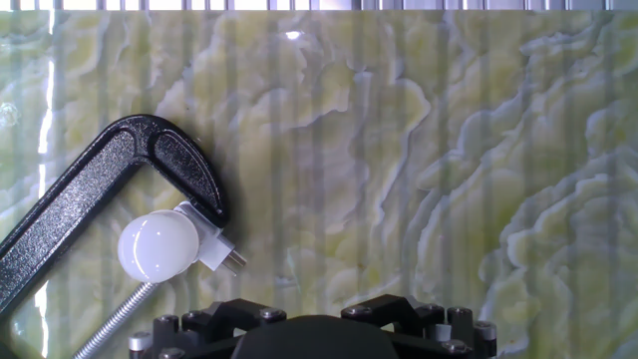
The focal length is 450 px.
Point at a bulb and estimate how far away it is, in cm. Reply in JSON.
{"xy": [158, 244], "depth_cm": 31.5}
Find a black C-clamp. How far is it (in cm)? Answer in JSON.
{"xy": [141, 140], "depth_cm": 40.1}
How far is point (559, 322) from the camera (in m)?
0.43
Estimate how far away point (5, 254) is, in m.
0.40
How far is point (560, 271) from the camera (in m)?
0.43
